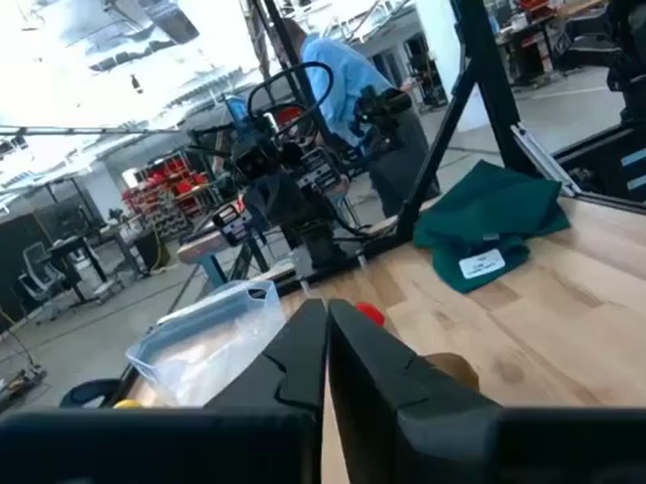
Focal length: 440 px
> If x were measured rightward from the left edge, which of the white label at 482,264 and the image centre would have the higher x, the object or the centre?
the object
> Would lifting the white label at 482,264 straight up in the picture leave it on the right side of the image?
yes
